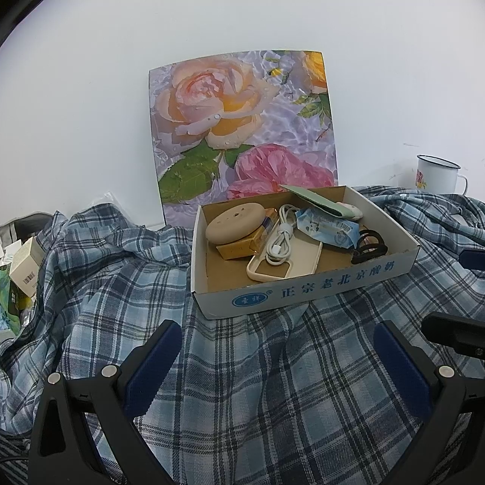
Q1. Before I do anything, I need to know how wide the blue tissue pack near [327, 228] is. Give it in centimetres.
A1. 3.4 centimetres or so.

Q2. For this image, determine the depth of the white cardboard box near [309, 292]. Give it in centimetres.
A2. The white cardboard box near [309, 292] sits about 21.5 centimetres away.

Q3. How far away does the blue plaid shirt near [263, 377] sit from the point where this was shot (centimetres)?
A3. Looks like 15.1 centimetres.

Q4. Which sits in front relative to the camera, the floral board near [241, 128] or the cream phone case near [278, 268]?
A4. That would be the cream phone case.

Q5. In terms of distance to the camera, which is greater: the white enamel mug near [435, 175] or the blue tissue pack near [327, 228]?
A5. The white enamel mug lies farther out.

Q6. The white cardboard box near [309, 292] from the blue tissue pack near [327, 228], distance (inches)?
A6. About 3.8 inches apart.

